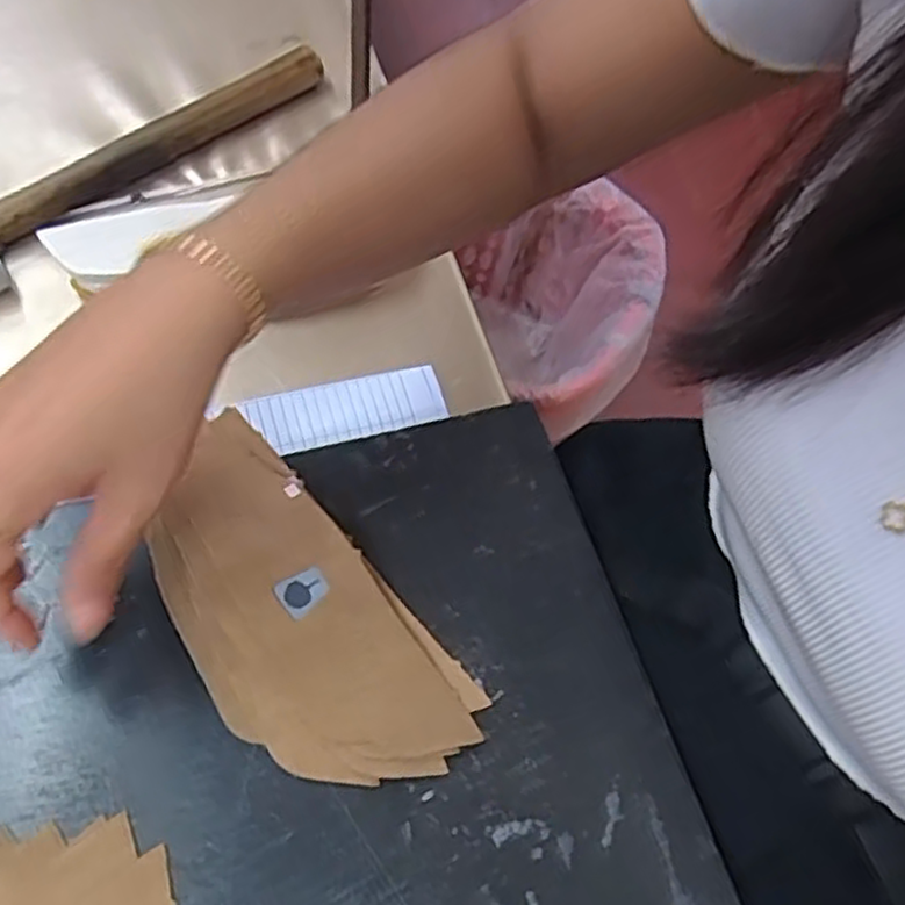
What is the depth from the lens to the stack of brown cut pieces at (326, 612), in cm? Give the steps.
Edges: (178, 479), (437, 777)
Real size across the line of sight ≈ 16.8 cm
Apparent size = √((437 - 178)² + (777 - 479)²) = 395 px
Focal length ≈ 840 px
Distance from the camera = focal length · real size / apparent size = 840 · 16.8 / 395 = 35.7 cm
